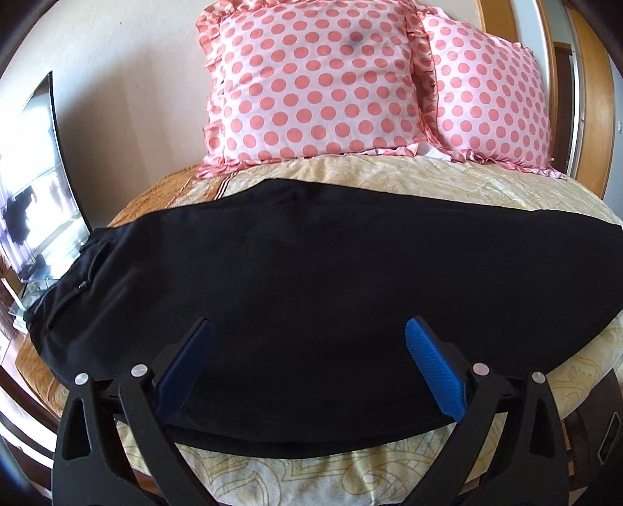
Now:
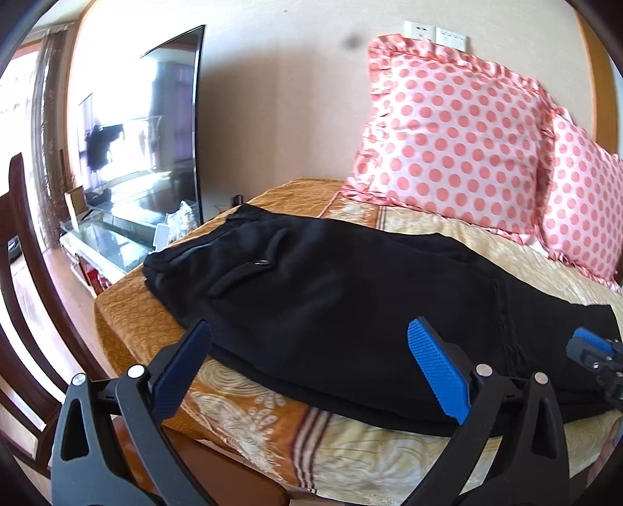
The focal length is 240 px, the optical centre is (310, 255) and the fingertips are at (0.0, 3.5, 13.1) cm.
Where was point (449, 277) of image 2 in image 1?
[262, 228]
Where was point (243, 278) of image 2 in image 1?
[63, 305]
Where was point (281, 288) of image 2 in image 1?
[89, 305]
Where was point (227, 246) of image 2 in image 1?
[68, 279]
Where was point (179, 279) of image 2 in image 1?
[38, 324]
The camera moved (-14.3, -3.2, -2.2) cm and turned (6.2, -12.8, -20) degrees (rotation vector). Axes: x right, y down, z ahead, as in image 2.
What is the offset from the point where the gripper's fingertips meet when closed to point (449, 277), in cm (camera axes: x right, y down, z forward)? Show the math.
In image 1: (262, 228)
Lens distortion: too large to triangulate
Depth ≈ 23.8 cm
Right of the camera ≈ 15.6 cm
Down from the camera ≈ 2.5 cm
Offset = (right, down, depth) - fingertips = (15.6, 2.5, 23.8) - (0.0, 3.5, 13.1) = (15.6, -1.0, 10.7) cm
Between the fingers? no
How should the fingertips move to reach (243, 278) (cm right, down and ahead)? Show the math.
In image 1: (63, 305)
Lens distortion: too large to triangulate
Depth ≈ 20.0 cm
Right of the camera ≈ -5.8 cm
Down from the camera ≈ 2.0 cm
Offset = (right, down, depth) - fingertips = (-5.8, 2.0, 20.0) - (0.0, 3.5, 13.1) = (-5.8, -1.5, 6.9) cm
Between the fingers? no
